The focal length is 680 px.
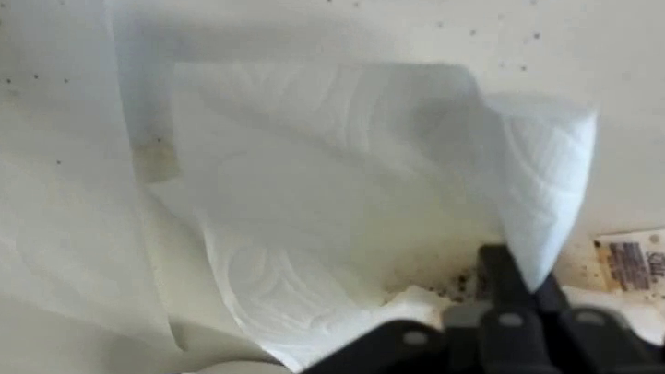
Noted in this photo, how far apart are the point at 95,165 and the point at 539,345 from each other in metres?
0.200

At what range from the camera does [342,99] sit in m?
0.168

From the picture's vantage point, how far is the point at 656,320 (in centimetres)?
22.9

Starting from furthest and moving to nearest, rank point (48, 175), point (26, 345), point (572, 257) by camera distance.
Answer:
point (26, 345) → point (48, 175) → point (572, 257)

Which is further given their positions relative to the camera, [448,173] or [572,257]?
[572,257]

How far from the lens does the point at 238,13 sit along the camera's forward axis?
20.2 cm

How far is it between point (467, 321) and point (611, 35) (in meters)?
0.087

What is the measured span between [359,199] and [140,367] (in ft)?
0.773

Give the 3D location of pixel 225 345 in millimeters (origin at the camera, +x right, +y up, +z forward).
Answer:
(-52, -78, 331)

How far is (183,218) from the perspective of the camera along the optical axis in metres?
0.274

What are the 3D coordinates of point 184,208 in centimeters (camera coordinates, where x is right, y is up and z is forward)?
(-5.7, -0.9, 26.9)

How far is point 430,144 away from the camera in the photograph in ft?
0.552

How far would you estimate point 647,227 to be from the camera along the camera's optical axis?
0.206m

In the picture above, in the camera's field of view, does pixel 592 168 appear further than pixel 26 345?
No

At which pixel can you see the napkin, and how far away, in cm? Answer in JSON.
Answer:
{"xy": [335, 181], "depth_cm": 18.5}

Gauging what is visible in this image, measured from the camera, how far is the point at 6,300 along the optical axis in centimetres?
36.6

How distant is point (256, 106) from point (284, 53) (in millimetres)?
33

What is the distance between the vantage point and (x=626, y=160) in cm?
19.2
